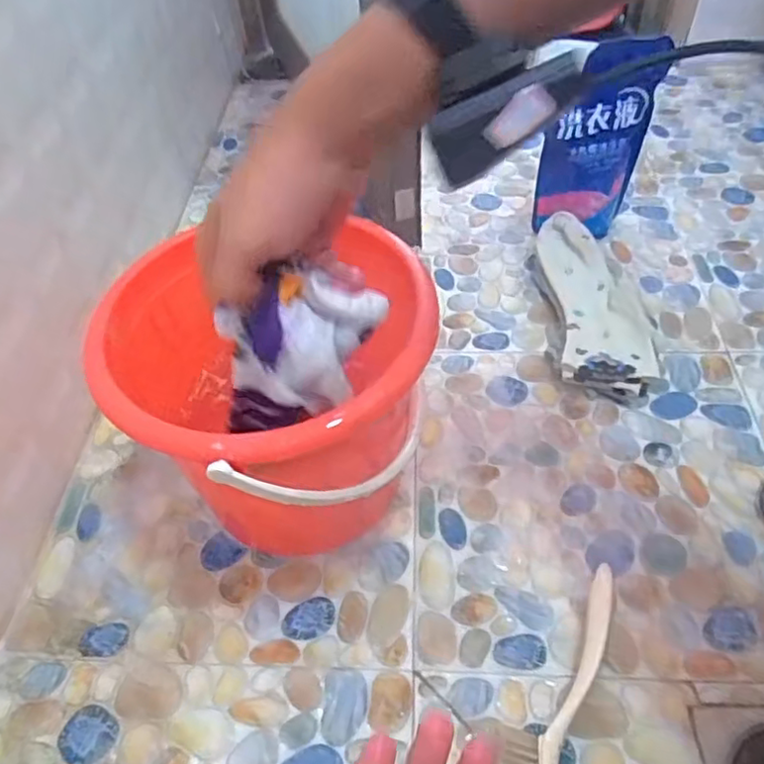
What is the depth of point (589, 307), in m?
0.607
